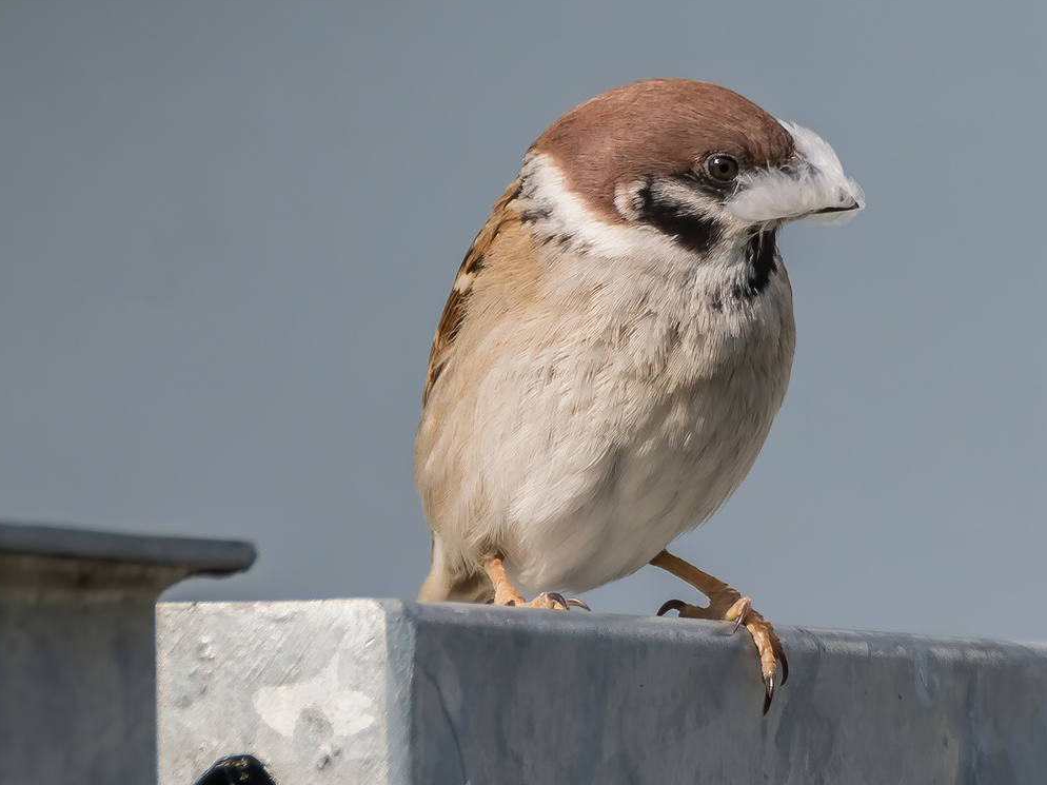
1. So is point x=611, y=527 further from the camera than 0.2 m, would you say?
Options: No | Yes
Yes
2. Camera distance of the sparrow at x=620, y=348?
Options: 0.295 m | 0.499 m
0.295 m
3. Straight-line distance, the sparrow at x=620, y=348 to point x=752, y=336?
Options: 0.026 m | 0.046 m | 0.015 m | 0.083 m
0.015 m
